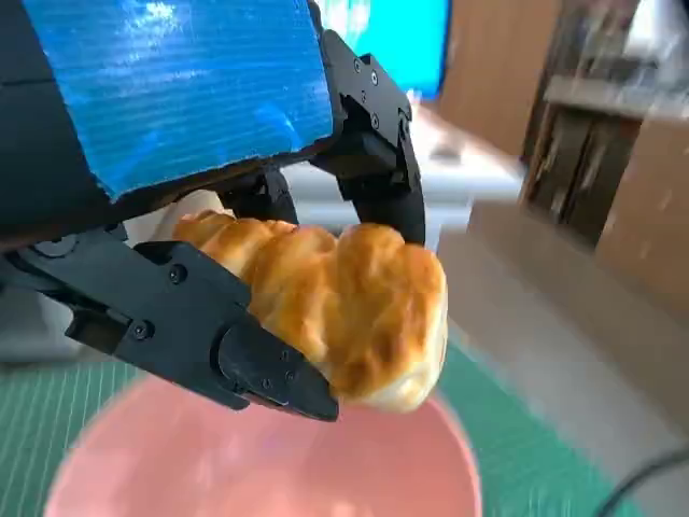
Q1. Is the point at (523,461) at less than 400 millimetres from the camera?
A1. Yes.

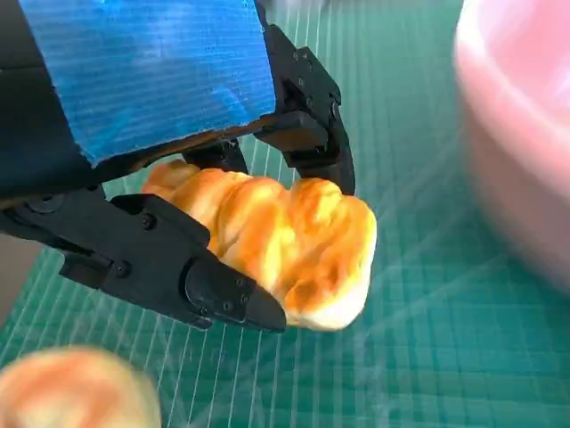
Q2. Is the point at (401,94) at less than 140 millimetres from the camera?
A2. No.

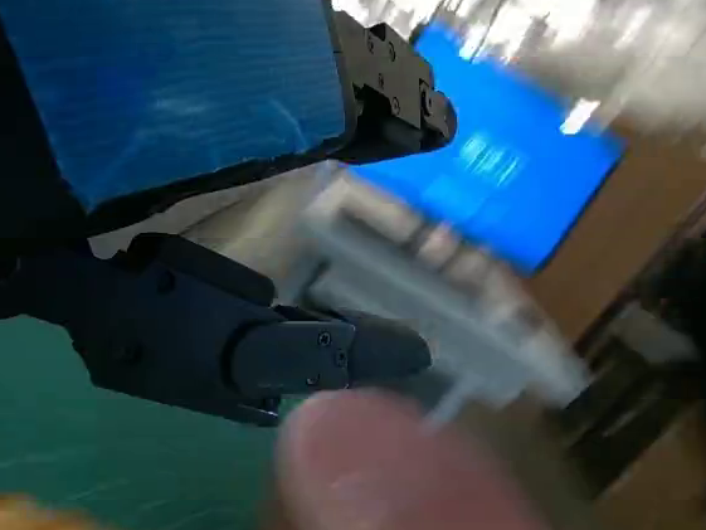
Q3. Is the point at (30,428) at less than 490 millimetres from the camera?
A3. Yes.

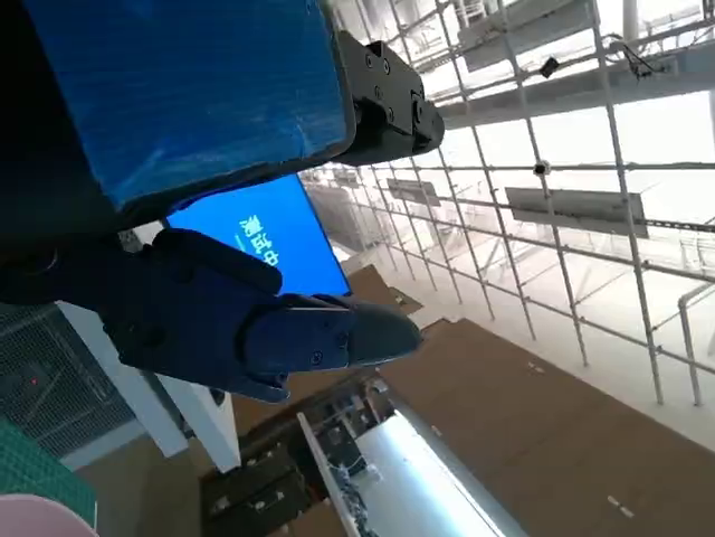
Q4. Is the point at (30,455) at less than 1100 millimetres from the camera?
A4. Yes.

